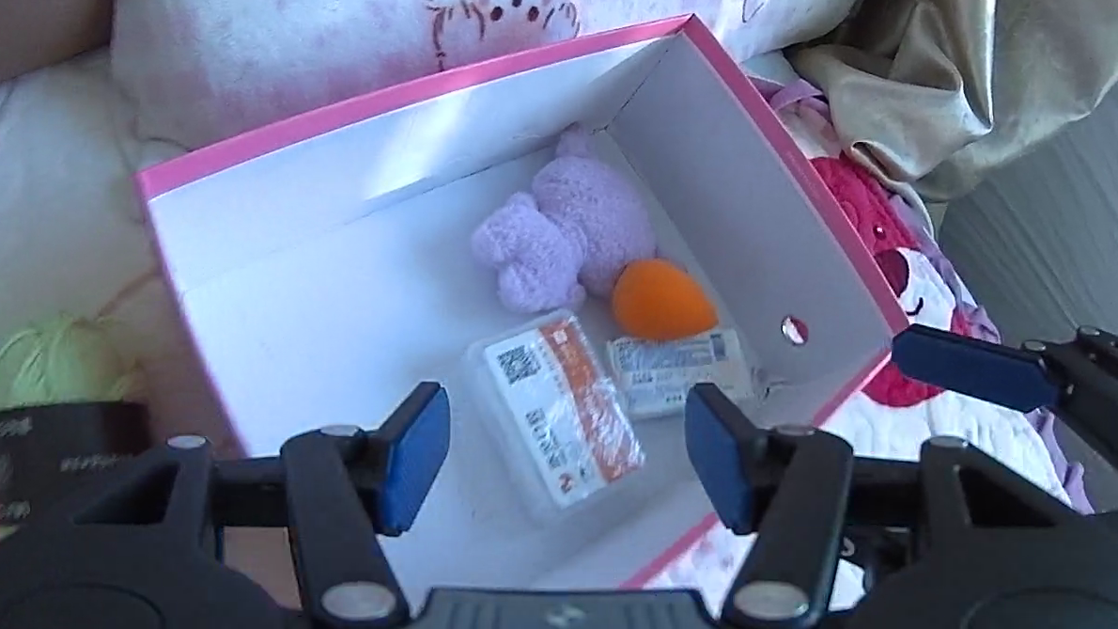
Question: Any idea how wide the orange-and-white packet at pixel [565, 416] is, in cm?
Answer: 6.1 cm

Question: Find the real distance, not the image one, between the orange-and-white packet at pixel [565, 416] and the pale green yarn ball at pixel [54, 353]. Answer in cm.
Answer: 21.4 cm

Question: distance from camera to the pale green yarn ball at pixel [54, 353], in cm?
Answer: 20.0 cm

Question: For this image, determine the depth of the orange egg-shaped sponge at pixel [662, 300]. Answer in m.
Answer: 0.347 m

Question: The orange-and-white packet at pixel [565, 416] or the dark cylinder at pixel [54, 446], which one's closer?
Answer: the dark cylinder

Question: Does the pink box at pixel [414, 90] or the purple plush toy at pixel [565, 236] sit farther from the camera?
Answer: the purple plush toy

